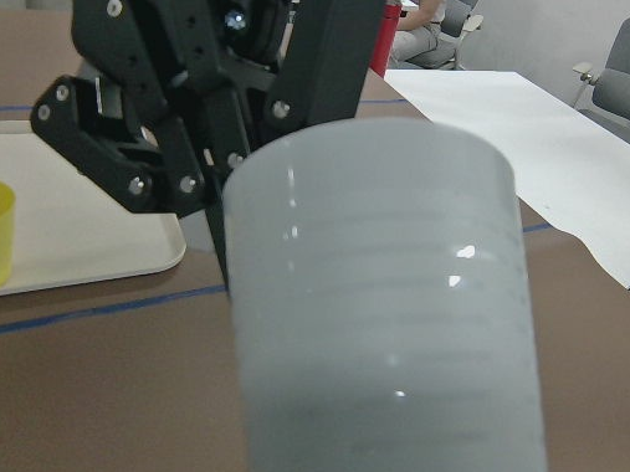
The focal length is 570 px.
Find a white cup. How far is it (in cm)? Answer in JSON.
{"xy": [383, 327], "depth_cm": 11.3}
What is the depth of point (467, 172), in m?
0.130
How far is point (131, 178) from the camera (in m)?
0.194
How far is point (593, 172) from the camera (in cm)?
128.5
